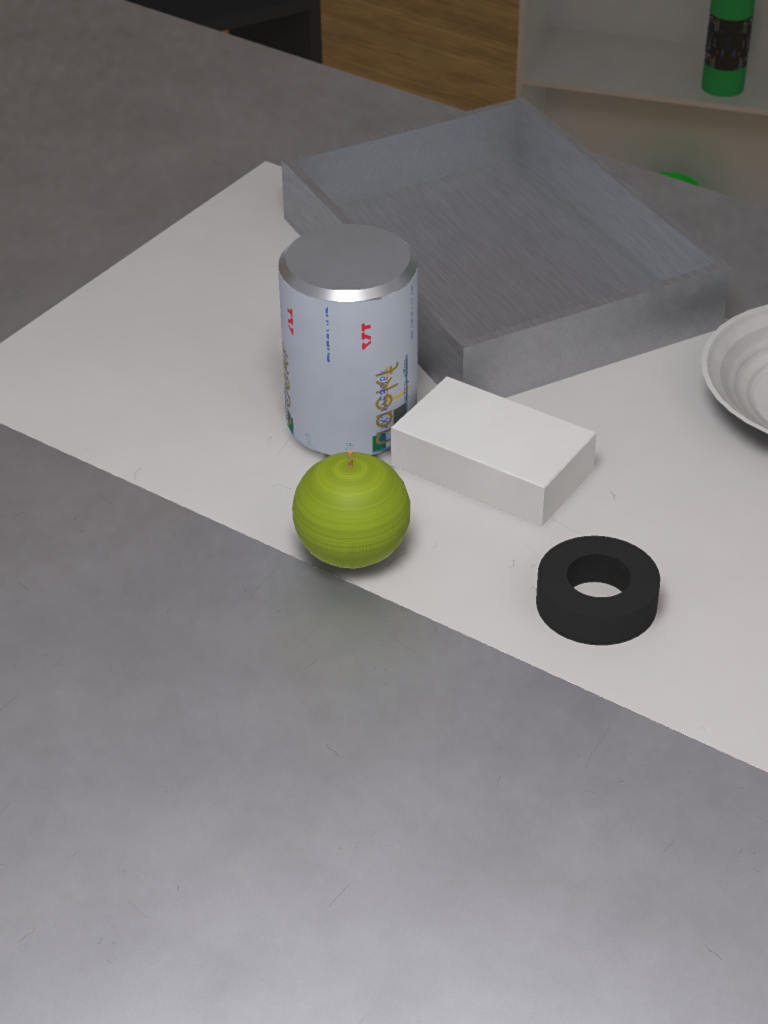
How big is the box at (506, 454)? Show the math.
Actual size ≈ 10.3 cm
Edge pixels: (405, 414), (580, 484)
Size in pixels = √((580 - 405)² + (484 - 414)²) = 188 px
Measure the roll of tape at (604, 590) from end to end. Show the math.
Actual size ≈ 5.9 cm
Edge pixels: (537, 586), (658, 594)
Size in pixels = √((658 - 537)² + (594 - 586)²) = 121 px
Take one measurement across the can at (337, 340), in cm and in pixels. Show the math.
Actual size ≈ 7.2 cm
Edge pixels: (282, 340), (416, 340)
Size in pixels = 416 - 282 = 134 px
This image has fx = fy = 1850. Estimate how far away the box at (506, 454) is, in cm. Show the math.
Distance from the camera = focal length · actual size / size in pixels = 1850 · 10.3 / 188 = 101.4 cm
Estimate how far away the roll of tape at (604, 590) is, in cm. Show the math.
Distance from the camera = focal length · actual size / size in pixels = 1850 · 5.9 / 121 = 90.2 cm
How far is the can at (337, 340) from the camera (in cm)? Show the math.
Distance from the camera = focal length · actual size / size in pixels = 1850 · 7.2 / 134 = 99.4 cm
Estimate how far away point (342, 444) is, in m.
1.011
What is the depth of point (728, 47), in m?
2.550
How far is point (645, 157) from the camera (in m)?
2.867
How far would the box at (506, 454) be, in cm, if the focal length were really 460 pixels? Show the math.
Distance from the camera = focal length · actual size / size in pixels = 460 · 10.3 / 188 = 25.2 cm
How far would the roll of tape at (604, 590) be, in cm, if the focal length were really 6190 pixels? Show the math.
Distance from the camera = focal length · actual size / size in pixels = 6190 · 5.9 / 121 = 301.8 cm
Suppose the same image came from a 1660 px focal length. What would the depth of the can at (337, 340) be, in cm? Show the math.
Distance from the camera = focal length · actual size / size in pixels = 1660 · 7.2 / 134 = 89.2 cm
